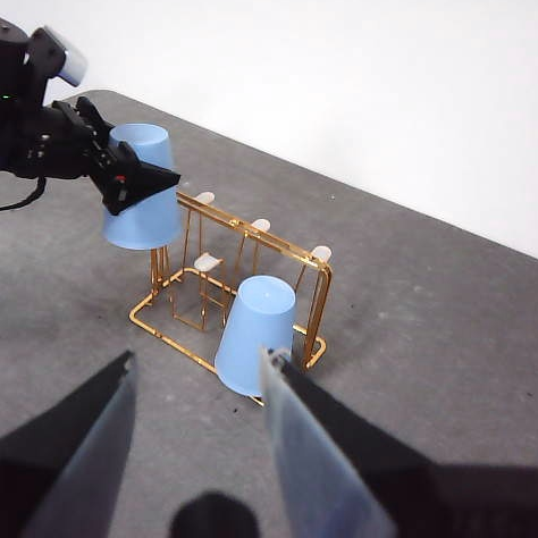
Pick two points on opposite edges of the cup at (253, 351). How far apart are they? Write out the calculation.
True span ≈ 12.8 cm
Endpoints: (239, 393), (278, 278)
Apparent span = √((278 - 239)² + (393 - 278)²) = 121 px
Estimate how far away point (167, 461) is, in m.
0.51
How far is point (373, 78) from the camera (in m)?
0.81
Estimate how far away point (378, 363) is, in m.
0.62
